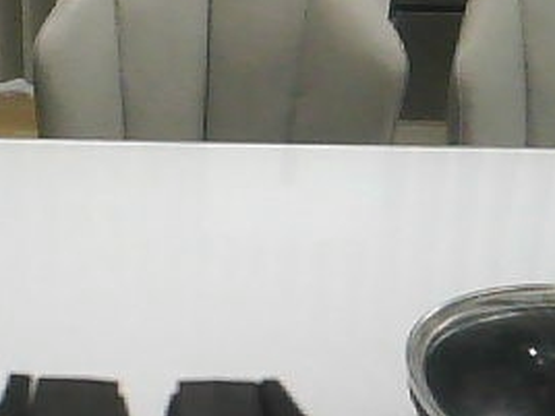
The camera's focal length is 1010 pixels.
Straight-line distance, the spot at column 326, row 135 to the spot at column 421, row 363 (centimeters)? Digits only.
98.6
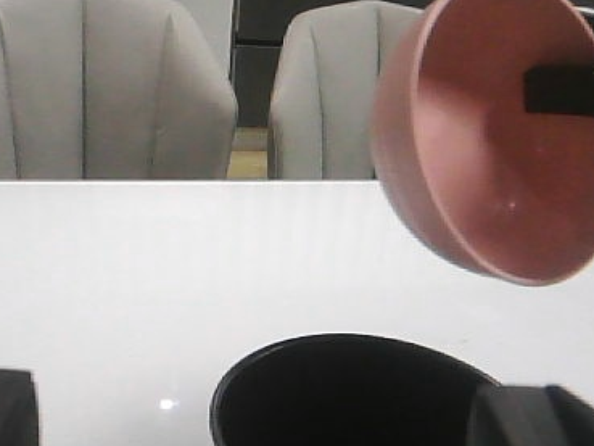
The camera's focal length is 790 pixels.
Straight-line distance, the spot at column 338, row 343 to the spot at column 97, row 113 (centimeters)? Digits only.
99.2
